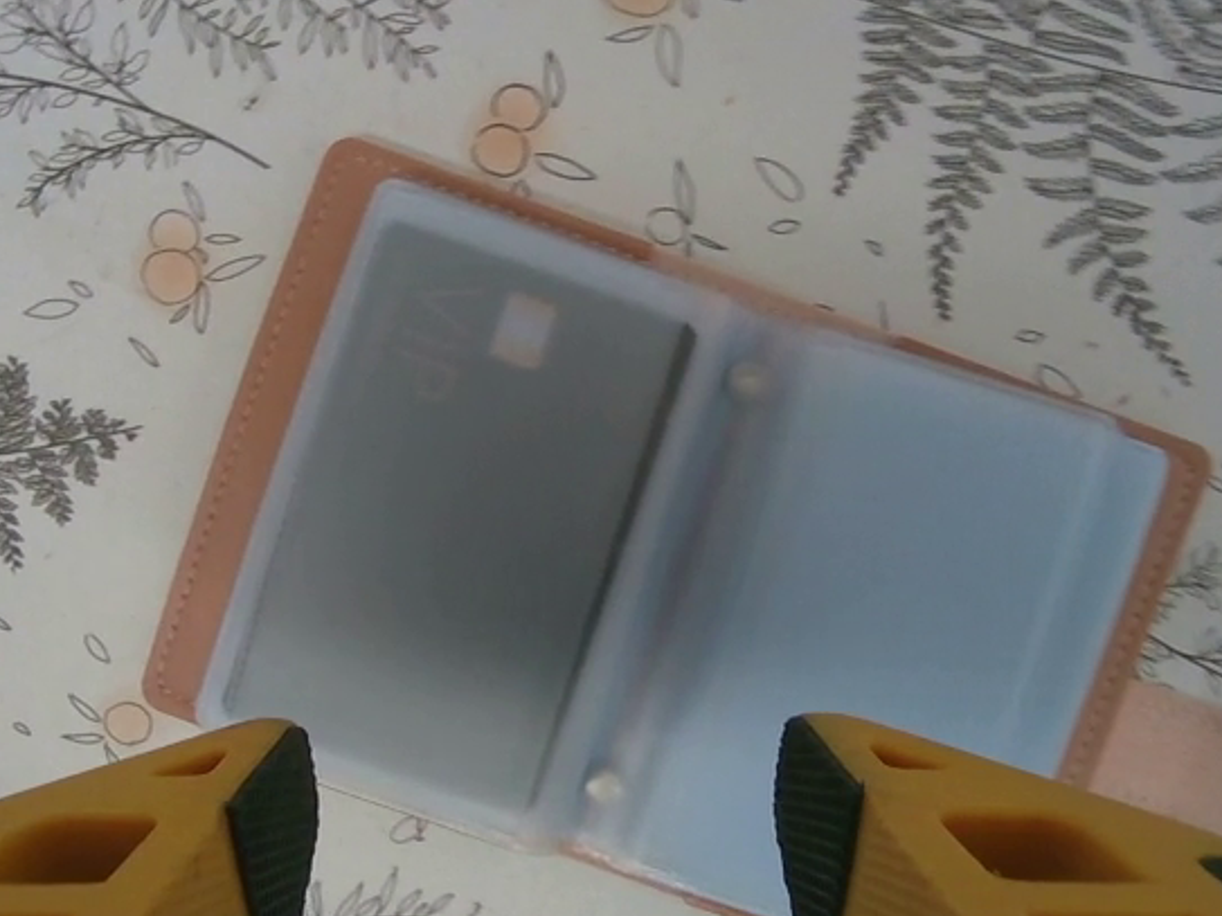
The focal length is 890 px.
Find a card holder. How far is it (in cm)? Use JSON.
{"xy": [563, 514], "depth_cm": 14.7}
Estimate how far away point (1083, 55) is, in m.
0.151
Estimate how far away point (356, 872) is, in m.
0.157
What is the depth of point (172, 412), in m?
0.155
